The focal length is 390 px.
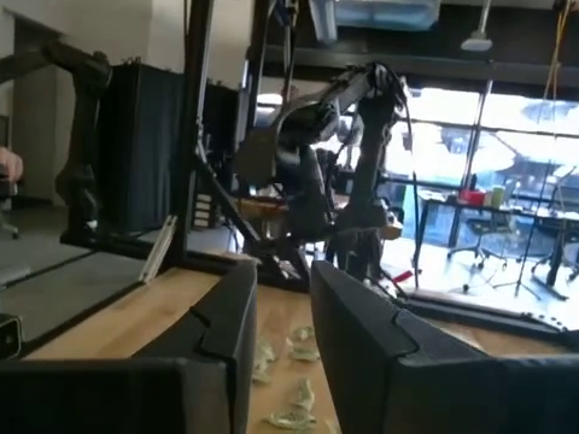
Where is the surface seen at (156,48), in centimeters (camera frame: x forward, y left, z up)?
(371.1, 130.2, 164.4)

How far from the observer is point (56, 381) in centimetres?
3.3

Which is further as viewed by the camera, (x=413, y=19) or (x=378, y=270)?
(x=413, y=19)

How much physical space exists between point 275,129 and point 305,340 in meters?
0.302

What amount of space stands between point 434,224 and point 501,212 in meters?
0.645

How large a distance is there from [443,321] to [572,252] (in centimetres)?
428.3

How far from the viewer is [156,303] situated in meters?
0.617

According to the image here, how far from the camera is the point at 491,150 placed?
434.6 cm

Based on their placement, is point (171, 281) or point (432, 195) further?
point (432, 195)

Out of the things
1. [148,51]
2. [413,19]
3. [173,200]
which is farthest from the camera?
[413,19]

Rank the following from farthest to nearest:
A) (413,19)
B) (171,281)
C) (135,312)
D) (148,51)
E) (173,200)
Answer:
(413,19), (148,51), (173,200), (171,281), (135,312)

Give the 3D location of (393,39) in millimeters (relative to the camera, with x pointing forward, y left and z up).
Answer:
(4337, -1119, 1926)

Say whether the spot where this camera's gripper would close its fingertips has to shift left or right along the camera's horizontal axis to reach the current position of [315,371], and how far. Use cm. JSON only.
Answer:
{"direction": "right", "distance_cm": 3.1}

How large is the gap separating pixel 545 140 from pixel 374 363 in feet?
16.391

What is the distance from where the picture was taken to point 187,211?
79.4cm

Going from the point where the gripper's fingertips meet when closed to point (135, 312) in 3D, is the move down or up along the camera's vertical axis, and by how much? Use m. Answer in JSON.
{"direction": "down", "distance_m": 0.126}

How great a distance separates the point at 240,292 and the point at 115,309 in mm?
565

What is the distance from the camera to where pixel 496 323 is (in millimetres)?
732

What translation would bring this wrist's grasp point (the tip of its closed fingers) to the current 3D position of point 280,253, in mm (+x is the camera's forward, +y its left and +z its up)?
(433, 14, -32)

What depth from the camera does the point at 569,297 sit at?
151.62 inches

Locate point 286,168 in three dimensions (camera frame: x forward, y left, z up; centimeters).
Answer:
(50.1, 0.5, 6.2)

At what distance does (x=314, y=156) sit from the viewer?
53.5 centimetres

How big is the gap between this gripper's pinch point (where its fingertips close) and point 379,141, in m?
0.630

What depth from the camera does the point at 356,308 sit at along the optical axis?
3.16 inches

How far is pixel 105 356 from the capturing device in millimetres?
444

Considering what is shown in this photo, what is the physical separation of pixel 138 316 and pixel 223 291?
0.534 metres
